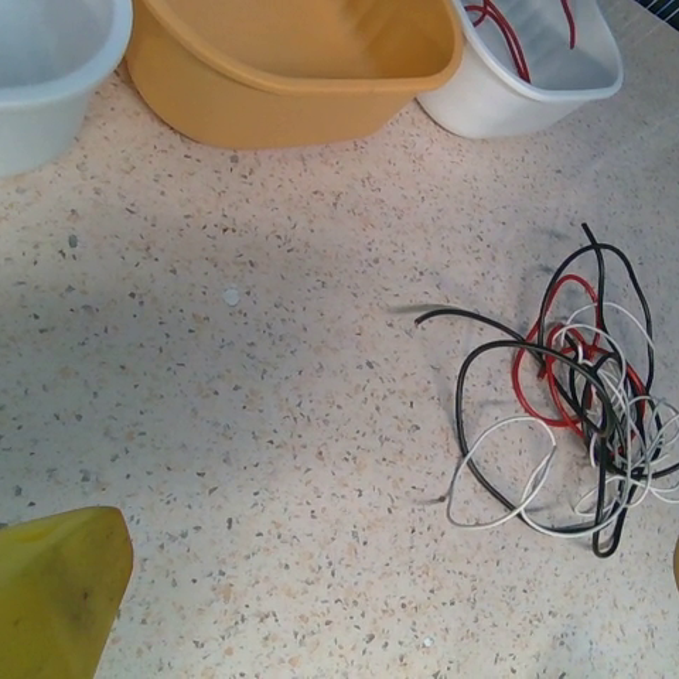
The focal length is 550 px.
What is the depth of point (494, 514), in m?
0.283
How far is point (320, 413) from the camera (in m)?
0.247
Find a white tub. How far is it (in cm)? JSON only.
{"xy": [23, 62], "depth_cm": 21.7}
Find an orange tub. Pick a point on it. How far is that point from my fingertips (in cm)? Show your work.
Where the fingertips would meet: pixel (400, 541), depth ≈ 9.3 cm
Orange tub: pixel (241, 74), depth ≈ 19.7 cm
Ahead = object depth - fingertip depth = 19.7 - 9.3 = 10.4 cm
Right of the fingertips ≈ -5.6 cm
Down from the fingertips ≈ -13.0 cm
Total distance = sqrt(ahead^2 + right^2 + down^2) = sqrt(10.4^2 + (-5.6)^2 + (-13.0)^2) = 17.6 cm
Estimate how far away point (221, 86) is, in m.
0.206
